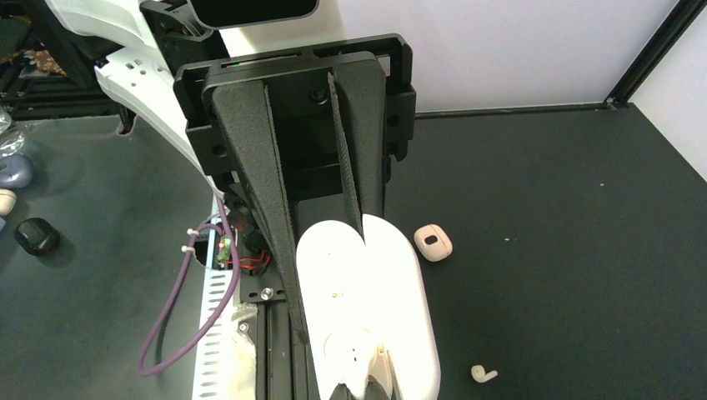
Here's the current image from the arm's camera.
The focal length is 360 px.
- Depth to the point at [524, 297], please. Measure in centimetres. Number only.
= 48.6
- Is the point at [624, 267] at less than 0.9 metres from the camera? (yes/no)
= Yes
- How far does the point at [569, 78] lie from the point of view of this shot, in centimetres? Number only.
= 75.4
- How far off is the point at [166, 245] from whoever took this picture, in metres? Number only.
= 0.509
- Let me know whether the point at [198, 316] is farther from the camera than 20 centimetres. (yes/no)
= Yes
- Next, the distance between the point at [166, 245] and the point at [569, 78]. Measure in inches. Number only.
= 32.6
